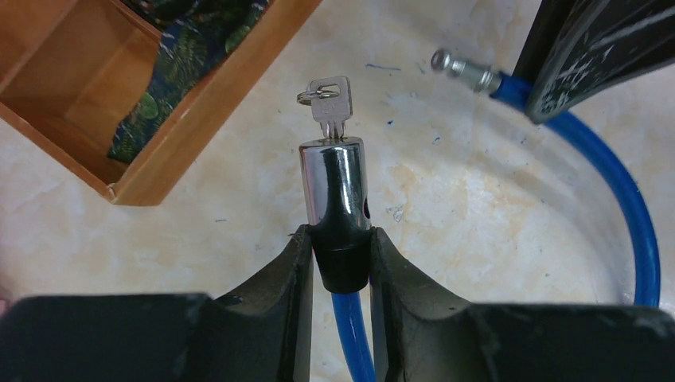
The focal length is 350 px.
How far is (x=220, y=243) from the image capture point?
23.0 cm

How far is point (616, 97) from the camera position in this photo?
0.792ft

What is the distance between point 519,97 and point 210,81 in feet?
0.51

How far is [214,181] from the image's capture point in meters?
0.23

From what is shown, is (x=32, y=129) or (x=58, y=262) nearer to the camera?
(x=32, y=129)

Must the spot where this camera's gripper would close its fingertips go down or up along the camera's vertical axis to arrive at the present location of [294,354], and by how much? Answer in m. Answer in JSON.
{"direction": "down", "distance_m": 0.019}

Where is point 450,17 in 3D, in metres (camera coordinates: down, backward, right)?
(-0.123, -0.242, 0.076)

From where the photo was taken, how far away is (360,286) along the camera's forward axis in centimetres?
13.8

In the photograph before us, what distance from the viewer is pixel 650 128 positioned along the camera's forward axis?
241 mm

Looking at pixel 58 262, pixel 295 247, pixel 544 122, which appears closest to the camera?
pixel 295 247

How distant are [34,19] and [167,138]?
0.15 m

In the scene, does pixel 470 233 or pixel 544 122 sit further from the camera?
pixel 470 233

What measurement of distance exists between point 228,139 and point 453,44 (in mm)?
170

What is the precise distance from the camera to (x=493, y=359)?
32mm

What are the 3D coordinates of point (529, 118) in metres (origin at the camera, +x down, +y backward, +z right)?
(-0.033, -0.154, 0.084)

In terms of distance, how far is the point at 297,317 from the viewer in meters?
0.08

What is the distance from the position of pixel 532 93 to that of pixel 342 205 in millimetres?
96

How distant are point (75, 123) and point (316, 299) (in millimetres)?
200

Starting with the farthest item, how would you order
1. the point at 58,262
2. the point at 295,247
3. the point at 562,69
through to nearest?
1. the point at 58,262
2. the point at 562,69
3. the point at 295,247

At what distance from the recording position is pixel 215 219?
0.757 ft

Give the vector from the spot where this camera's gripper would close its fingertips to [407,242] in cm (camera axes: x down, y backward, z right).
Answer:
(1.5, -8.4, 4.4)

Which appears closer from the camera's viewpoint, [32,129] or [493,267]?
[32,129]

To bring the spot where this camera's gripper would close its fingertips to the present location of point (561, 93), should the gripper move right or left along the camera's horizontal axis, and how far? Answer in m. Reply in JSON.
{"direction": "right", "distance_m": 0.092}

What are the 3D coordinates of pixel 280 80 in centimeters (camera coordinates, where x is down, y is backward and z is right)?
(-7.6, -23.7, -4.3)

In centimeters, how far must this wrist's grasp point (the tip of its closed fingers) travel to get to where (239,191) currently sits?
11.0

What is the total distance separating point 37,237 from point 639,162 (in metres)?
0.42

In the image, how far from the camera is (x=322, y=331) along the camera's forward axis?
22.9 centimetres
